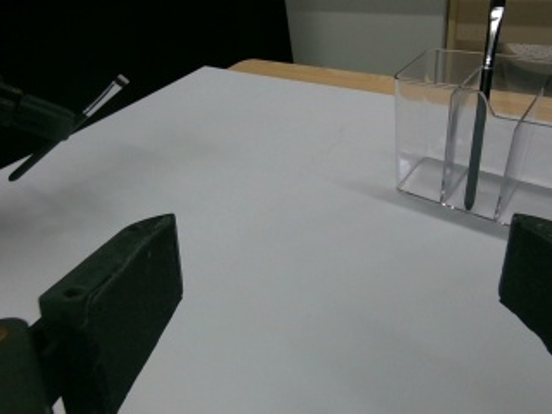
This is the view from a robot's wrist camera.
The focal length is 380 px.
Of point (111,364) and the organiser near (508,130), nearest the camera position is point (111,364).
The real-world distance between the organiser near (508,130) and point (95,278) is approximately 9.4 inches.
From the viewpoint of this photo, point (95,278) is 2.6 inches away.
